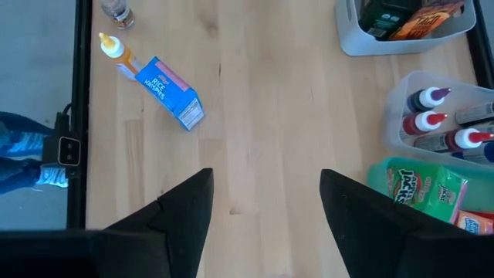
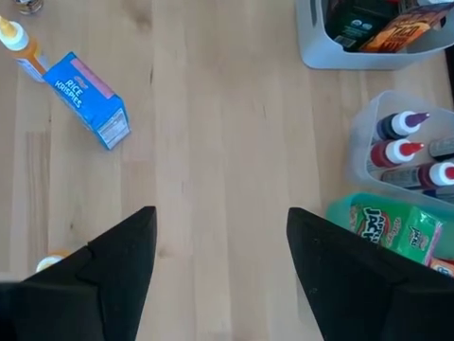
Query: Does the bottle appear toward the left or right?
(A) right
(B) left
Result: (B) left
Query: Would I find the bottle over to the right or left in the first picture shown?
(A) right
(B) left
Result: (A) right
